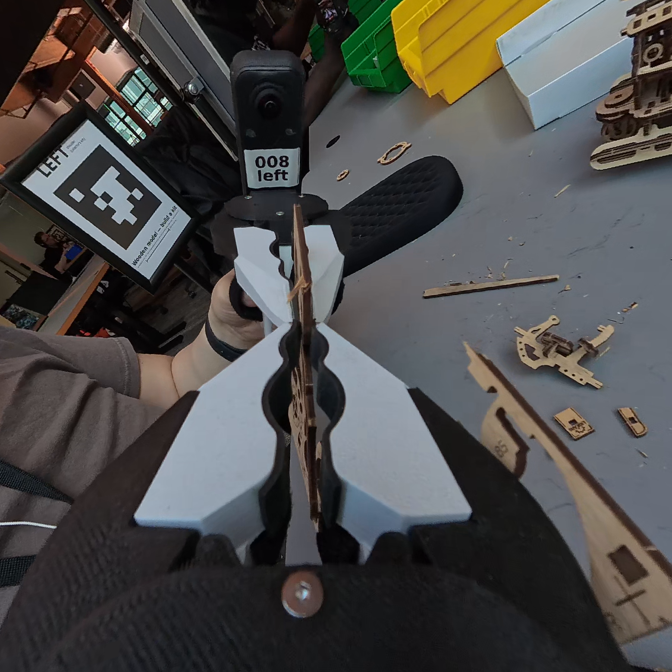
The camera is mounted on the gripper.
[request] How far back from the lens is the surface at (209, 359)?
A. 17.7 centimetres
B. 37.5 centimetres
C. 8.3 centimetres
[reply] B
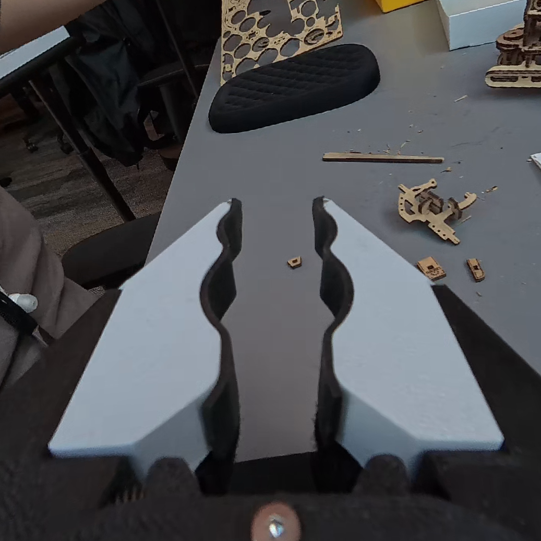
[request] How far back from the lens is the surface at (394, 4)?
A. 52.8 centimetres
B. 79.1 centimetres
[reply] A
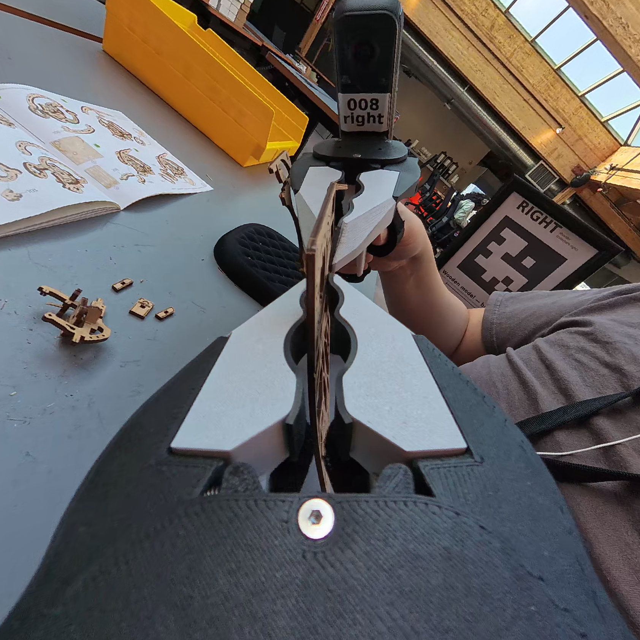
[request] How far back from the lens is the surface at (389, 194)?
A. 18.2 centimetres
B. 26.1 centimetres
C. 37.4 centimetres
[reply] A
